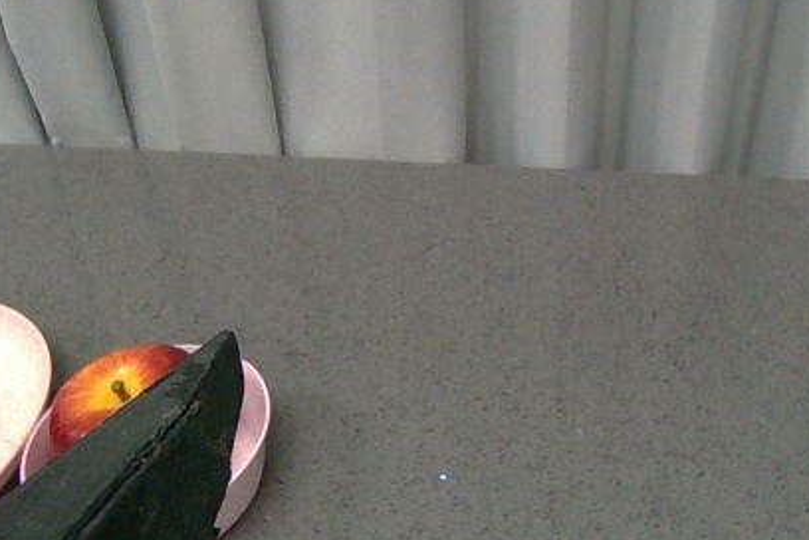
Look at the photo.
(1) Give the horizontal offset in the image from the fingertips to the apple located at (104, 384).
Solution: Around 19.6 cm left.
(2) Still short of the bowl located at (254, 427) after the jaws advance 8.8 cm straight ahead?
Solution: yes
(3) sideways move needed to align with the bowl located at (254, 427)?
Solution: Roughly 13.2 cm left.
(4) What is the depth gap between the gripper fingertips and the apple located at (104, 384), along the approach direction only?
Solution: Still 20.4 cm.
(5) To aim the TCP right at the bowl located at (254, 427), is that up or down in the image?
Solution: Looks like down.
